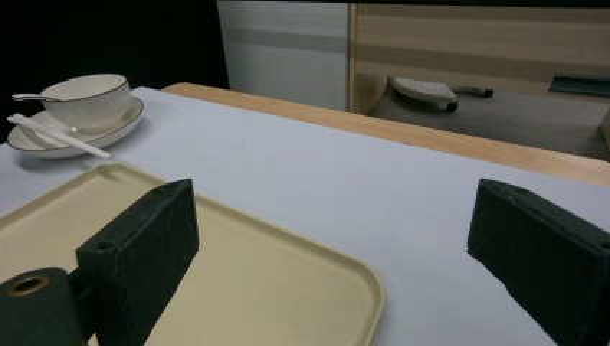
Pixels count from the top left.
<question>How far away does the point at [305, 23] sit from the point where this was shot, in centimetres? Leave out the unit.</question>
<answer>141.3</answer>
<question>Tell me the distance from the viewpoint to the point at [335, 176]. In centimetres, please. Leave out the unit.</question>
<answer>36.5</answer>
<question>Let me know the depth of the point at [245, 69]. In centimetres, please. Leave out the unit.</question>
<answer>169.7</answer>
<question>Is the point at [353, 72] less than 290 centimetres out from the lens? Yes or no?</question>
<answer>yes</answer>
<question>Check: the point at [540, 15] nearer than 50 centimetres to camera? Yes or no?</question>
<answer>no</answer>
